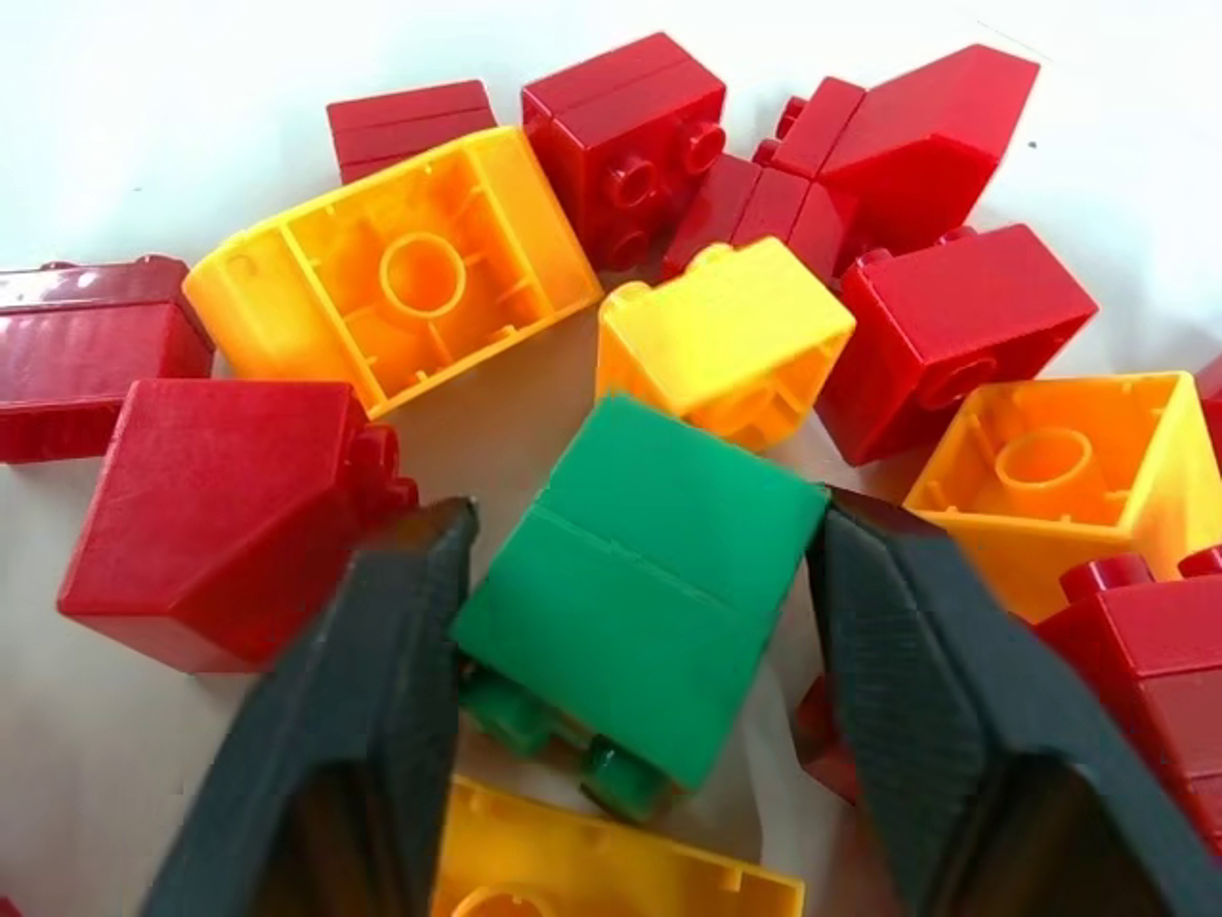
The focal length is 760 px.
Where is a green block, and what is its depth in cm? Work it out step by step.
Position in the image: (631, 600)
Edge pixels: (571, 714), (734, 447)
Apparent size = sqrt((734 - 571)**2 + (714 - 447)**2) = 313 px
Real size ~ 3.8 cm
Depth = focal length * real size / apparent size = 760 * 3.8 / 313 = 9.2 cm
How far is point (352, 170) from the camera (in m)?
0.132
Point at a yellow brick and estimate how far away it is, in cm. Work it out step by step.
Position in the image: (732, 348)
Edge pixels: (614, 292), (829, 367)
Apparent size = sqrt((829 - 614)**2 + (367 - 292)**2) = 228 px
Real size ~ 3.4 cm
Depth = focal length * real size / apparent size = 760 * 3.4 / 228 = 11.3 cm
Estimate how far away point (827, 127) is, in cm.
15.0
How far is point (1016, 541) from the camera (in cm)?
9.9
